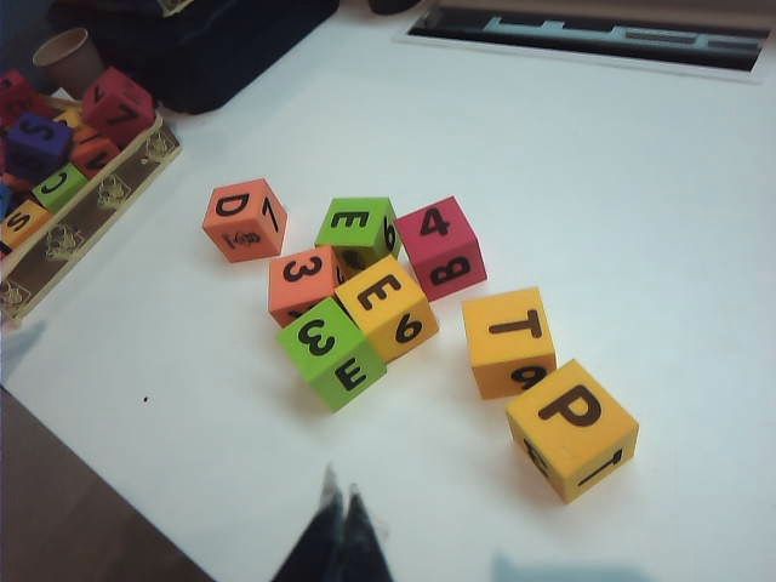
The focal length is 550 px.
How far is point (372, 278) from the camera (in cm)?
39.6
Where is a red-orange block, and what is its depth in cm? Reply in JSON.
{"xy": [246, 218], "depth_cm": 47.1}
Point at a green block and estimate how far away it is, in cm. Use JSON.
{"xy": [335, 358], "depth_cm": 36.5}
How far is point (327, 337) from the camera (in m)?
0.376
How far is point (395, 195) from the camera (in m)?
0.512
